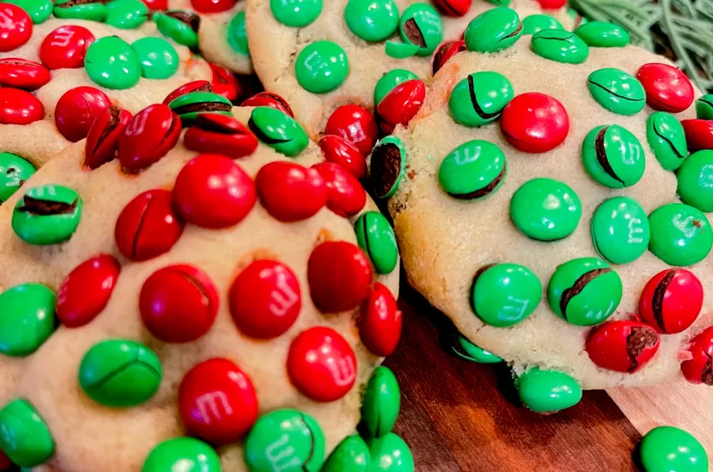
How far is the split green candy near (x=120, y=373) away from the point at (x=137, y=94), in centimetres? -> About 8.0 cm apart.
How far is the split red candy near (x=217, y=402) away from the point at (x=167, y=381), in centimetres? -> About 1.1 cm apart.
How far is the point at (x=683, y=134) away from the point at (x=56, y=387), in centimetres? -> About 12.9 cm apart.
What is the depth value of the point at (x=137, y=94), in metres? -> Estimated at 0.207 m.
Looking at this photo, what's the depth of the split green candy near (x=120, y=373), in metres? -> The camera is 0.148 m from the split green candy near (x=120, y=373).
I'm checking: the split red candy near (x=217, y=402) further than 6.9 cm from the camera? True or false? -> True.
